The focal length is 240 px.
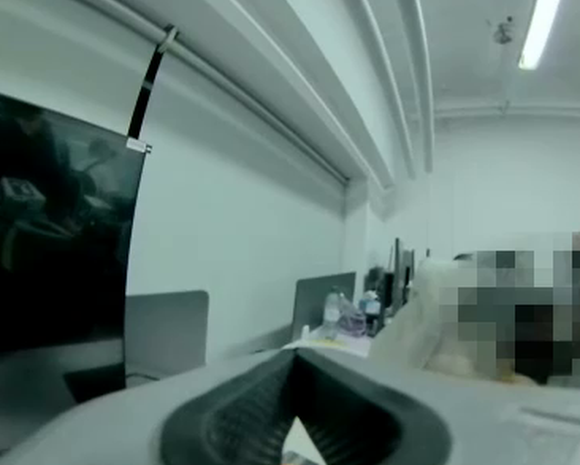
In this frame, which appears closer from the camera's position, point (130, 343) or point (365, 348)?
point (130, 343)

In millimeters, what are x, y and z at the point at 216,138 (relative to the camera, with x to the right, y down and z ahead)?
(-240, -309, 730)

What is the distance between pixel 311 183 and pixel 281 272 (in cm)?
52.9

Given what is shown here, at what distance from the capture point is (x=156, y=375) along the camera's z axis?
0.35 m

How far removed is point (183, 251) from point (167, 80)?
0.50m

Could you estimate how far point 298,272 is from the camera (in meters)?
1.20

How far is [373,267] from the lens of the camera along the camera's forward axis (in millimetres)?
1841

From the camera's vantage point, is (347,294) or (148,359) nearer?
(148,359)

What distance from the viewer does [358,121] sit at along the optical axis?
1.26m

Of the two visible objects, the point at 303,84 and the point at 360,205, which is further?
the point at 360,205

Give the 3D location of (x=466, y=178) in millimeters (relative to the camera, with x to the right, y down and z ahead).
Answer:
(1686, -507, 1973)

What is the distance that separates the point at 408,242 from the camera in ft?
7.13

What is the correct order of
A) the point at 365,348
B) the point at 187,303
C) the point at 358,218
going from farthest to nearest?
the point at 358,218 > the point at 365,348 > the point at 187,303

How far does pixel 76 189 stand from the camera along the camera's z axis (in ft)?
0.53

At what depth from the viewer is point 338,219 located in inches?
64.18

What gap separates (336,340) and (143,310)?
673 millimetres

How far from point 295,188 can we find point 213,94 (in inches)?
23.03

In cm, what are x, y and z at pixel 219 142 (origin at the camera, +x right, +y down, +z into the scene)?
(-23.3, -30.3, 74.4)

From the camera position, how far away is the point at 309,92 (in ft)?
2.95

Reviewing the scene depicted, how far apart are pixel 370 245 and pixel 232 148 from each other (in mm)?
1301

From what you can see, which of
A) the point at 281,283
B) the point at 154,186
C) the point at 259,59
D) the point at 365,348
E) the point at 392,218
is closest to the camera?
the point at 154,186

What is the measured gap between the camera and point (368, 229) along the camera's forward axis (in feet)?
5.53

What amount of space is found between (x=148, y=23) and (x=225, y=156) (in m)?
0.47
